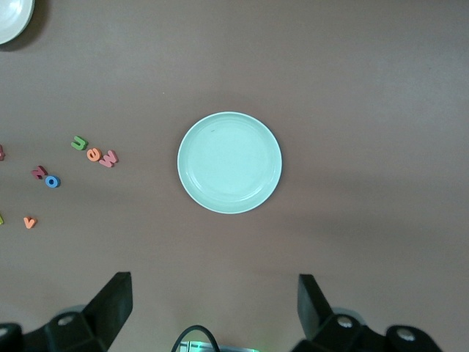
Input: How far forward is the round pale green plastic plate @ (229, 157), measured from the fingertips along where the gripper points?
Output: 40.2 cm
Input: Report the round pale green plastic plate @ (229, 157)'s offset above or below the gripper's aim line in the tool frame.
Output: 5.3 cm up
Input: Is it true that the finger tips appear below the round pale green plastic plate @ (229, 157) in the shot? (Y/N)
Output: Y
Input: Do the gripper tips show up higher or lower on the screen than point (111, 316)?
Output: higher
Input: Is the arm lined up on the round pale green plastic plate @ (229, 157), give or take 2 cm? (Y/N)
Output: N
